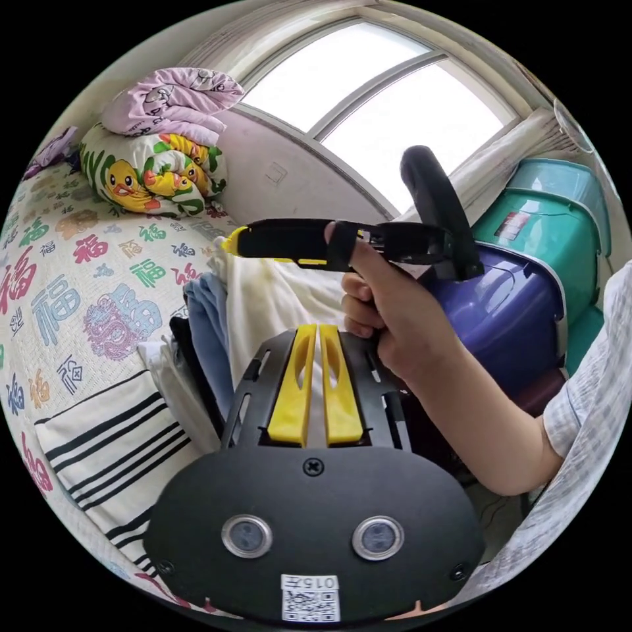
The distance from the camera to point (x=170, y=276) is 0.45 metres.
By my estimate, point (x=285, y=410) is 0.07 metres from the camera.
In the real scene, point (x=185, y=220) and point (x=170, y=276) are separated by 0.50 metres, point to point.
The range from the camera to point (x=324, y=182) is 0.82 metres.
The image puts point (x=303, y=182) at a depth of 0.84 metres.
